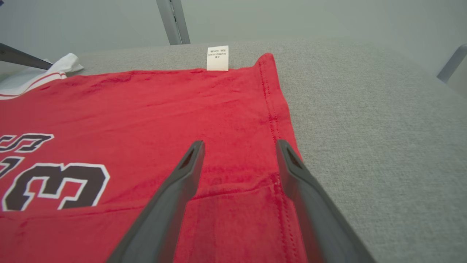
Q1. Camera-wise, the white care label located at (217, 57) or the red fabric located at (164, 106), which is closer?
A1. red fabric

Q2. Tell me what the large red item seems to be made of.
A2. It seems to be made of soft woven or knitted cloth.

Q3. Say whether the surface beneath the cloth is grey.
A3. Yes, it is grey.

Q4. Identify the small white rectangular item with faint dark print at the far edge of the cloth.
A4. It looks like a fabric tag or label.

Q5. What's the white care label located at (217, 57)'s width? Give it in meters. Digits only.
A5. 0.026

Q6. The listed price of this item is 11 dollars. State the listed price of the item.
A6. 11 dollars

